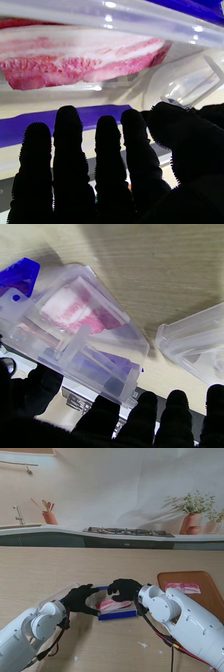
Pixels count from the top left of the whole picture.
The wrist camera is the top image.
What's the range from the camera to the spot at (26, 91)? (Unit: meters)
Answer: The spot at (26, 91) sits about 0.174 m away.
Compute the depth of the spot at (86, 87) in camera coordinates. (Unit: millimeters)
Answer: Around 202 mm.
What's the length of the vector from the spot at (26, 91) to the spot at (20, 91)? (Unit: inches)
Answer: I'd say 0.2 in.
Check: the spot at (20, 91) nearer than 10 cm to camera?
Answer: Nope.
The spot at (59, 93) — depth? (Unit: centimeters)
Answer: The spot at (59, 93) sits about 19.5 cm away.
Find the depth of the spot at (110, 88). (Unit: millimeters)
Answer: Its depth is about 222 mm.
